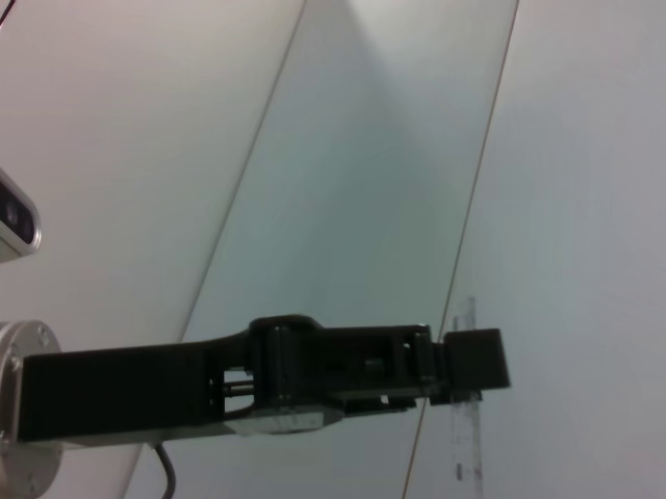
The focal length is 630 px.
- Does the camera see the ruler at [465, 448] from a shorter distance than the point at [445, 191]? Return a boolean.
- true
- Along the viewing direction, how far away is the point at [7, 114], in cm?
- Estimated at 72.7 centimeters.
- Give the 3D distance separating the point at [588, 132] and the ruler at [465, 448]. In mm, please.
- Straight line: 314 millimeters.
